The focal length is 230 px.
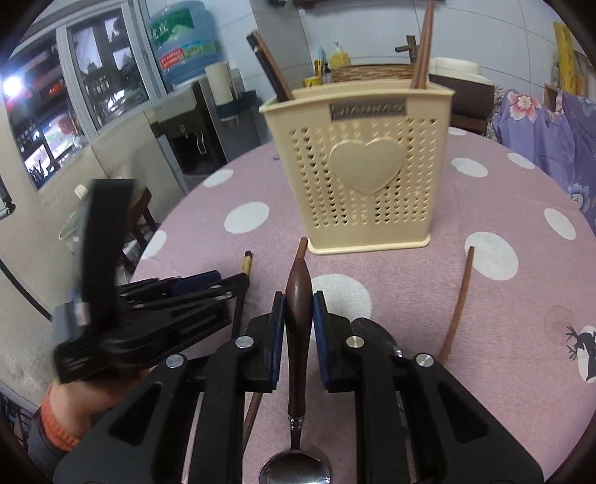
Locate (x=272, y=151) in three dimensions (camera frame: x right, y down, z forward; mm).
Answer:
(-60, -203, 496)

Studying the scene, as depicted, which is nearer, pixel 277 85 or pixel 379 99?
pixel 379 99

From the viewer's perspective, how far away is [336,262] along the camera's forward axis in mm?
230

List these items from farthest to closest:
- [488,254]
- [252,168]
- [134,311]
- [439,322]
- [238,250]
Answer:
[252,168] → [238,250] → [488,254] → [439,322] → [134,311]

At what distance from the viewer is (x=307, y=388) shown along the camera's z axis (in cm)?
14.7

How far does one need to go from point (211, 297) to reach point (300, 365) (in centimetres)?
7.2

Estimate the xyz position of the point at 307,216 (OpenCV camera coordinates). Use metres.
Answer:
(0.009, -0.022, 0.211)

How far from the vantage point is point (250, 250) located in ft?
0.893

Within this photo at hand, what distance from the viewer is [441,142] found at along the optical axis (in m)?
0.135

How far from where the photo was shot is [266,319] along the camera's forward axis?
0.096 meters

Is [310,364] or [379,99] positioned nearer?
[379,99]

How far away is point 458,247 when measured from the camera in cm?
20.0

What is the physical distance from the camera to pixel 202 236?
1.050ft

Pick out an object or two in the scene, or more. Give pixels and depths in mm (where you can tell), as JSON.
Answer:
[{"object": "cream perforated utensil holder", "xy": [365, 186], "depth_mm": 176}, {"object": "steel spoon", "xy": [298, 298], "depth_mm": 119}, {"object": "purple floral cloth", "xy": [540, 123]}]

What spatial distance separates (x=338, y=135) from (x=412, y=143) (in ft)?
0.181

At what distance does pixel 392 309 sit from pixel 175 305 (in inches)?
6.59

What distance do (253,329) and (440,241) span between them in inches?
8.45

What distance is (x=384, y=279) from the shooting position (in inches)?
7.91
